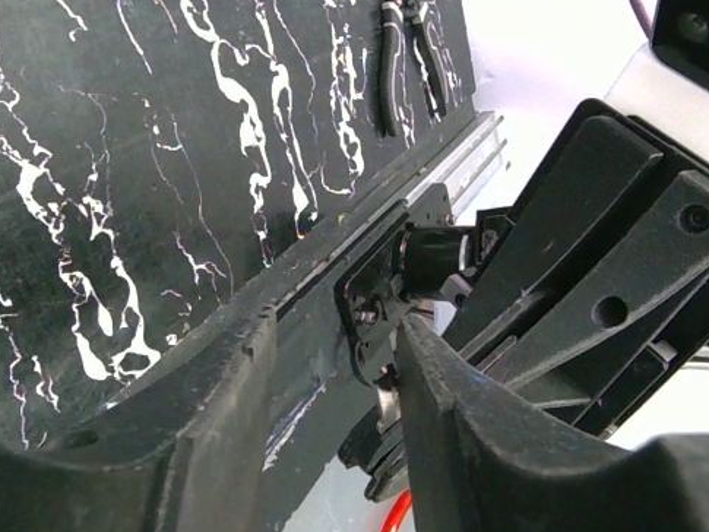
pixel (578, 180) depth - 7 in
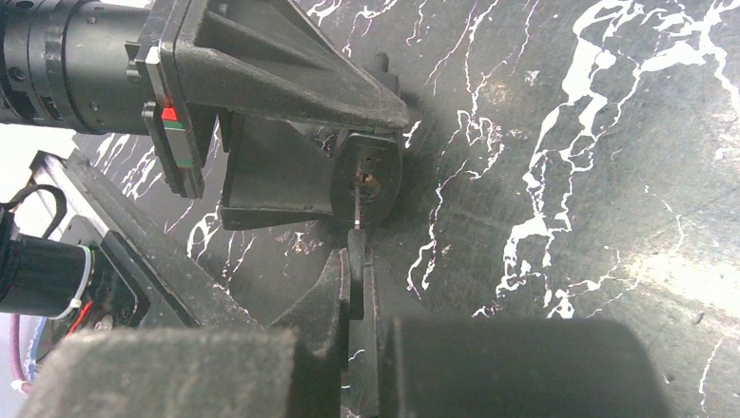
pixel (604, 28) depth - 7 in
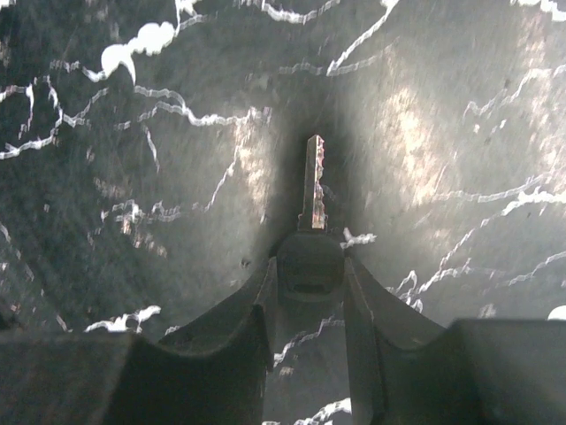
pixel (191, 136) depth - 6 in
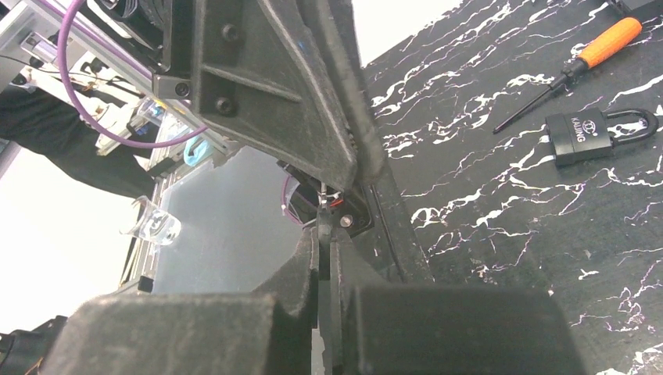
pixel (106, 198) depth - 86 in
